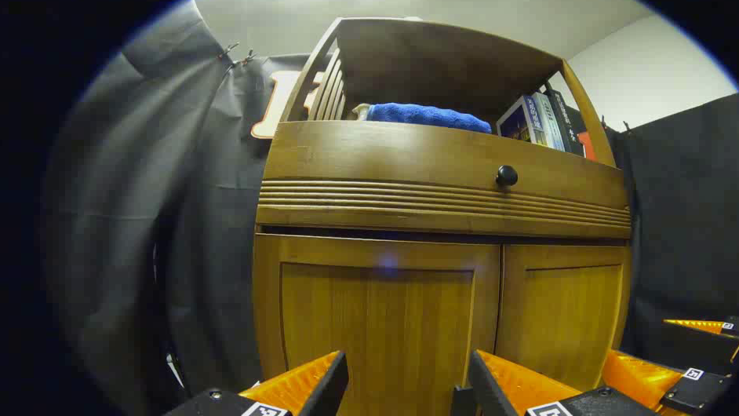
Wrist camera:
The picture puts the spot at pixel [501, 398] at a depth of 6.5 centimeters.
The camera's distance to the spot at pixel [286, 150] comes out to 28.2 centimeters.
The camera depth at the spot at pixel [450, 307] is 24.1 centimeters.
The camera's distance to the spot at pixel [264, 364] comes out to 21.9 centimeters.
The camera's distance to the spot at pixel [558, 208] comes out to 25.8 centimeters.
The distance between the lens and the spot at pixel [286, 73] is 77.5 centimeters.
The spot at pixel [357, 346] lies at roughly 23.0 centimeters from the camera.
